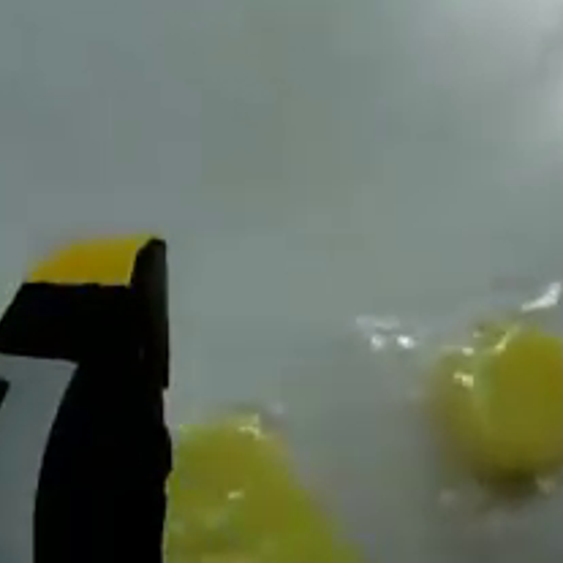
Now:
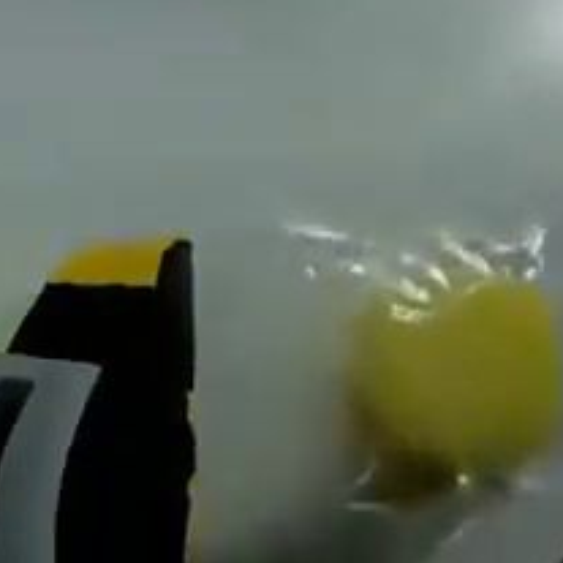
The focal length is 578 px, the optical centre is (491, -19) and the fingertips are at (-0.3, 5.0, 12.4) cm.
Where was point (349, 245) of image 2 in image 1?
[403, 330]
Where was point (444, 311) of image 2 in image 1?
[484, 361]
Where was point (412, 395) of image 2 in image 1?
[477, 435]
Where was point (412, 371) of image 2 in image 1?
[474, 415]
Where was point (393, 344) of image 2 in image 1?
[457, 397]
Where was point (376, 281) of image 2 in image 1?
[433, 350]
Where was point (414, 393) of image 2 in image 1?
[479, 432]
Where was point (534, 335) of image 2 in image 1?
[558, 368]
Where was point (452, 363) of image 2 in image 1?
[499, 402]
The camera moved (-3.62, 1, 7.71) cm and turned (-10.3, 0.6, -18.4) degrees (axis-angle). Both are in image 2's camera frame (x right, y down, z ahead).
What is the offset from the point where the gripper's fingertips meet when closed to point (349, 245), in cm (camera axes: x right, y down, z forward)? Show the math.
In image 1: (403, 330)
Lens distortion: too large to triangulate
Estimated depth ≈ 18.4 cm
Right of the camera ≈ -5.0 cm
Down from the camera ≈ 9.3 cm
Offset = (right, down, depth) - fingertips = (-5.0, 9.3, 18.4) - (-0.3, 5.0, 12.4) = (-4.7, 4.3, 6.0) cm
Would the fingertips close on that exact spot? no
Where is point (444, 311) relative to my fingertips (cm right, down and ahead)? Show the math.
In image 1: (484, 361)
Lens distortion: too large to triangulate
Estimated depth ≈ 16.2 cm
Right of the camera ≈ -1.5 cm
Down from the camera ≈ 10.5 cm
Offset = (right, down, depth) - fingertips = (-1.5, 10.5, 16.2) - (-0.3, 5.0, 12.4) = (-1.2, 5.5, 3.8) cm
Would the fingertips close on that exact spot? no
